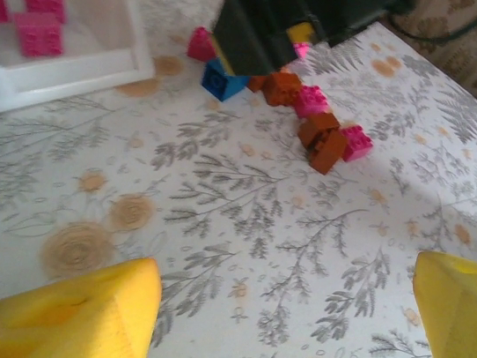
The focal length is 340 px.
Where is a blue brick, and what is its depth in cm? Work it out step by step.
Pixel: (223, 85)
Edges: (204, 71), (239, 91)
Size in the image = √((239 − 204)² + (91 − 71)²) = 40 px
True size ≈ 4.2 cm
Depth = focal length × true size / size in the image = 340 × 4.2 / 40 = 35.7 cm
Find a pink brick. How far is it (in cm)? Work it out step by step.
Pixel: (360, 144)
Edges: (351, 127), (359, 158)
Size in the image = √((359 − 351)² + (158 − 127)²) = 32 px
True size ≈ 3.4 cm
Depth = focal length × true size / size in the image = 340 × 3.4 / 32 = 36.1 cm
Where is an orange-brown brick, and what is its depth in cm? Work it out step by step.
Pixel: (282, 88)
Edges: (263, 89), (299, 89)
Size in the image = 299 − 263 = 36 px
True size ≈ 4.0 cm
Depth = focal length × true size / size in the image = 340 × 4.0 / 36 = 37.8 cm
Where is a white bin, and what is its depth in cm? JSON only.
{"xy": [106, 55], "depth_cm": 27.9}
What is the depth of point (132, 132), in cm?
29.4
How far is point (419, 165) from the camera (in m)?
0.414
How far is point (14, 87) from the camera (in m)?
0.236
